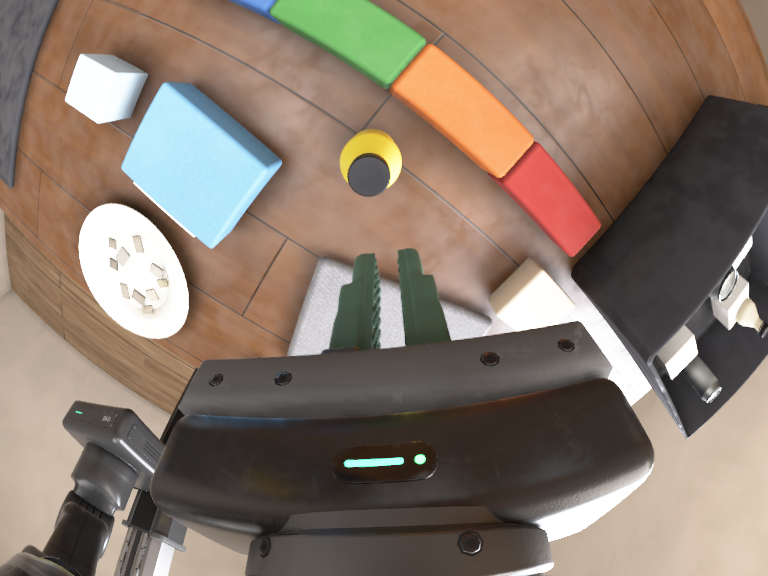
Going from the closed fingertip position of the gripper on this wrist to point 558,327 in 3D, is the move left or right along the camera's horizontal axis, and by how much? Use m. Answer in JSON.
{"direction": "right", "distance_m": 0.044}

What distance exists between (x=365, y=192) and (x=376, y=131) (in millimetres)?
90

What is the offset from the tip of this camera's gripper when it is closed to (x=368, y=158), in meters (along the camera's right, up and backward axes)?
(-0.011, 0.065, -0.008)

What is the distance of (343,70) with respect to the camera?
0.826 ft

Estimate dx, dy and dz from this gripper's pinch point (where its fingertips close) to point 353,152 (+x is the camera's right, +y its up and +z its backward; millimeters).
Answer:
(-24, 84, -40)

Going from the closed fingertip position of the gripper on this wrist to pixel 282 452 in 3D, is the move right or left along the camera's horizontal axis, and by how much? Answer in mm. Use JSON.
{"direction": "left", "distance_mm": 22}

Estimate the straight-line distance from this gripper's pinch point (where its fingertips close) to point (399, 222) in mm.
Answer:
185

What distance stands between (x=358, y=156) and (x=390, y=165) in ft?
0.105

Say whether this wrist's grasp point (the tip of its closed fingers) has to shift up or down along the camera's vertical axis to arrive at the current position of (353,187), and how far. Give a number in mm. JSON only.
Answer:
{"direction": "up", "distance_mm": 50}

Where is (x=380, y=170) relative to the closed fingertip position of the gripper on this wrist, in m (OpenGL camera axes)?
(-0.004, 0.059, -0.012)

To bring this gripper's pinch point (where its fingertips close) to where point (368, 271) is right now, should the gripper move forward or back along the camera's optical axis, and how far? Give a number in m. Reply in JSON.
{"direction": "back", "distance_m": 0.022}

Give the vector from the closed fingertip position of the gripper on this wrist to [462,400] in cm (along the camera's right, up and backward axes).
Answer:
(1.4, -3.4, 10.2)

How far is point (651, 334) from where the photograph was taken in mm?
226

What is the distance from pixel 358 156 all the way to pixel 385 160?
0.056 feet

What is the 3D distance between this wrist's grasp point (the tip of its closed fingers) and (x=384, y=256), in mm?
197

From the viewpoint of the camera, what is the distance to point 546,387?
0.198 feet

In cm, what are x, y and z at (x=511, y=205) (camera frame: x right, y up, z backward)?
(14.5, 9.4, -32.8)

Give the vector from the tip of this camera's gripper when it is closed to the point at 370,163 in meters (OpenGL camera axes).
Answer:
(-0.010, 0.062, -0.009)

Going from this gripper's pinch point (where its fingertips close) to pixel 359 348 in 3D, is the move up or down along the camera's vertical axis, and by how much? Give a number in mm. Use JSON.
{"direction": "down", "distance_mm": 30}

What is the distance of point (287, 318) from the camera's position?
0.402m
